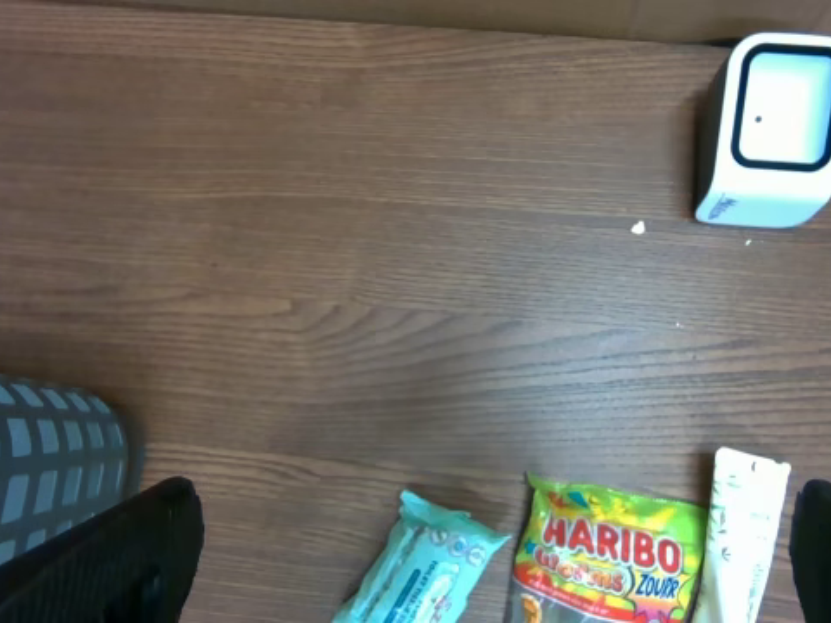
how much do i slide the jaws over and up or down so they're lined up on the teal packet at pixel x=442, y=545
Tell me briefly.

You'd go 0.033 meters to the left and 0.247 meters down.

left or right to line up w/ the white tube at pixel x=750, y=476? Tell me briefly.

That's right.

What distance along the pointing axis separates the jaws from the white tube at pixel x=750, y=476? Tell me briefly.

Close to 0.238 meters.

In the direction the gripper is pointing, how far off is the teal packet at pixel x=442, y=545? Tell me briefly.

Roughly 0.210 meters.

